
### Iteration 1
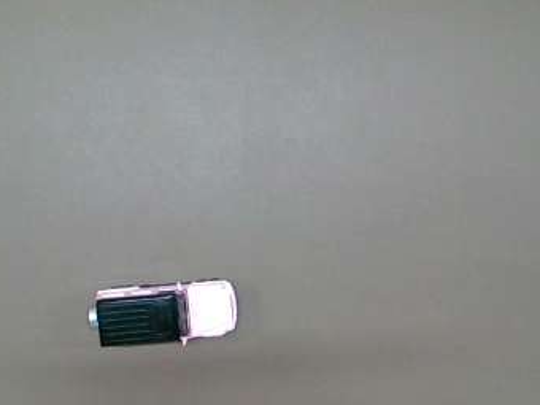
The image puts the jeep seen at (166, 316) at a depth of 52.9cm.
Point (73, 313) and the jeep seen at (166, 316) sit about 10.1cm from each other.
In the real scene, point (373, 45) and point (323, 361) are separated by 30.0cm, point to point.
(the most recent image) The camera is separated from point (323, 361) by 58.3cm.

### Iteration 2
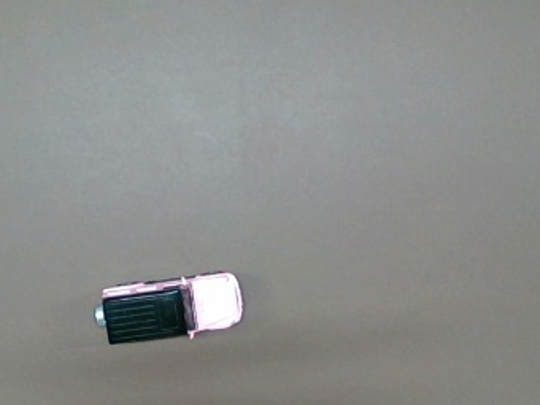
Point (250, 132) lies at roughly 58.4cm from the camera.
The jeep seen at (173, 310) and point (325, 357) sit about 15.9cm from each other.
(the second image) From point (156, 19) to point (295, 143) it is 17.0cm.
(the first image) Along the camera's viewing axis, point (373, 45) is 59.1cm out.
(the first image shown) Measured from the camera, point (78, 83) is 56.9cm away.
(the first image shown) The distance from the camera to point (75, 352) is 56.4cm.
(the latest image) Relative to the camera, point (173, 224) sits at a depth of 57.8cm.
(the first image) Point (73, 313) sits 56.5cm from the camera.
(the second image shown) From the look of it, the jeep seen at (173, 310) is 53.3cm from the camera.
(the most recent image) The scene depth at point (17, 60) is 56.6cm.
